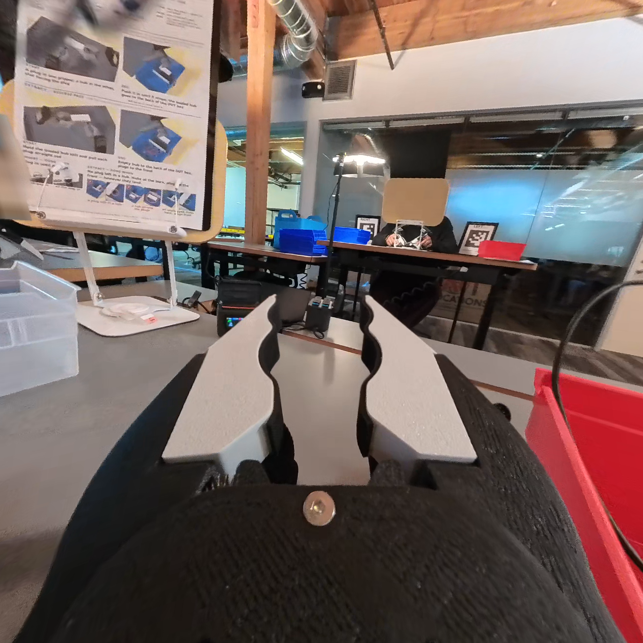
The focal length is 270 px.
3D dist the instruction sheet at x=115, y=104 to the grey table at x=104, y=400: 0.496 metres
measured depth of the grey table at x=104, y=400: 0.274 metres
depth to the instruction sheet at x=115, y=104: 0.453 metres
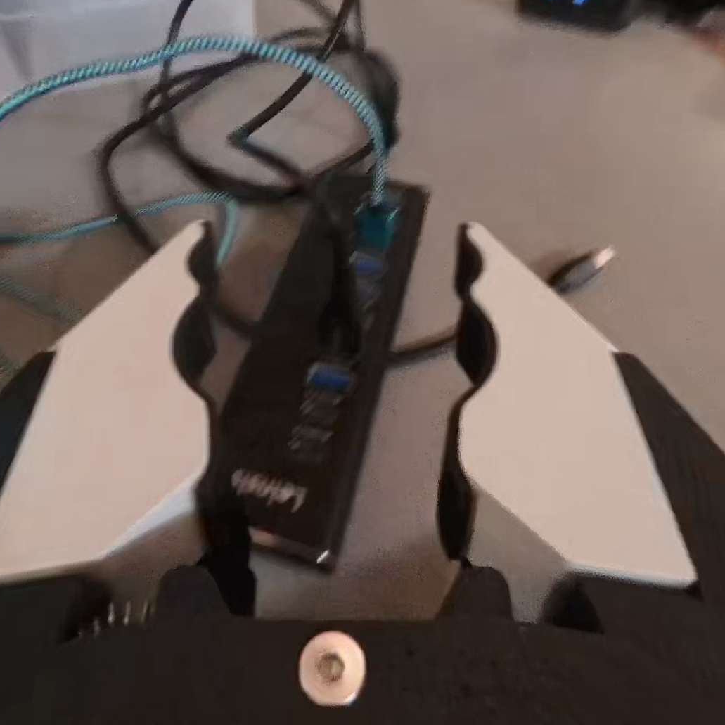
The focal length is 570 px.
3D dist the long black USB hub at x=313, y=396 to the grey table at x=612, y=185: 0.204 metres
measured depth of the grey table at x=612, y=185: 0.292 metres
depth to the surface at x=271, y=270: 0.256 metres
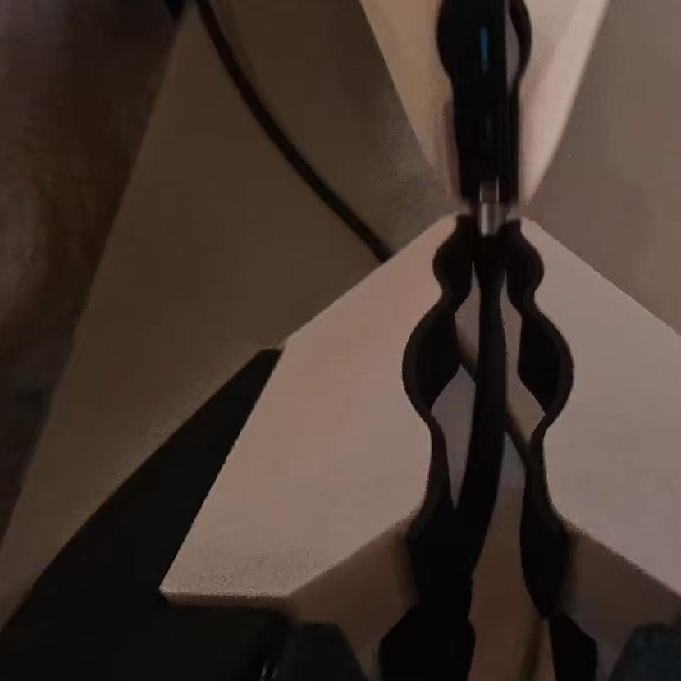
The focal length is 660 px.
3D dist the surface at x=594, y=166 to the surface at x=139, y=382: 0.170 metres
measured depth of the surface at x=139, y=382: 0.220 metres
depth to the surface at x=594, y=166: 0.227 metres
